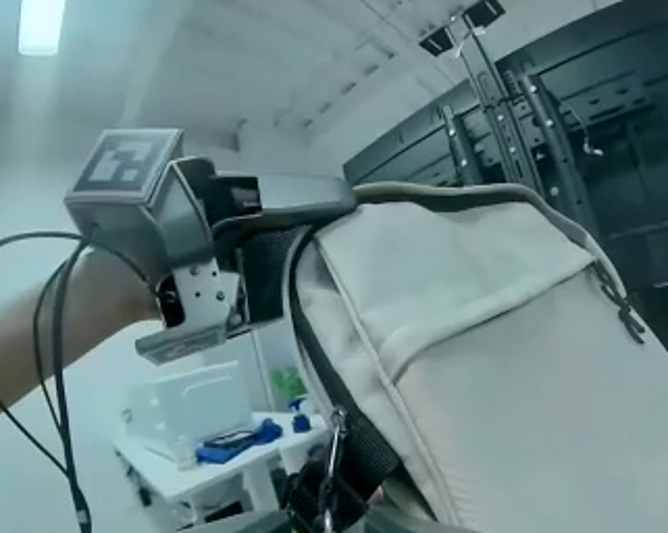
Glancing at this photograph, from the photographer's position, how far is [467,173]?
774 mm

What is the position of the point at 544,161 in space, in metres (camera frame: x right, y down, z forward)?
(0.487, -0.270, 0.684)

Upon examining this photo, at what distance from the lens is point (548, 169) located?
68.4cm

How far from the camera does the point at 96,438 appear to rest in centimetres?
129.9

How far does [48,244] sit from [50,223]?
0.430 feet

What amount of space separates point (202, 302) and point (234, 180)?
0.275 feet

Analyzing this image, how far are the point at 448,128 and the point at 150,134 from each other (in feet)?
2.621

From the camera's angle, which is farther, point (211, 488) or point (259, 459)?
point (259, 459)

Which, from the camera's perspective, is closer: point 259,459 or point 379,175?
point 259,459

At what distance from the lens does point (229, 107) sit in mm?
2459

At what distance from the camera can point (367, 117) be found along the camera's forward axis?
300.2 centimetres

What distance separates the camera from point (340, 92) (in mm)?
2657

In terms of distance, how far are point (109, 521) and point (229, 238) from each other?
2.012 m

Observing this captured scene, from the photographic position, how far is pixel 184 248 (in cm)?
17.9

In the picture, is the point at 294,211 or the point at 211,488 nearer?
the point at 294,211

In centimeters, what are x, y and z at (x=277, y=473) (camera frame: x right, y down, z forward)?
(-19.1, 68.0, 88.5)

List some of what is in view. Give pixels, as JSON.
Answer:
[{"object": "backpack", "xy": [533, 363]}]

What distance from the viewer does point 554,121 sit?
61.3cm
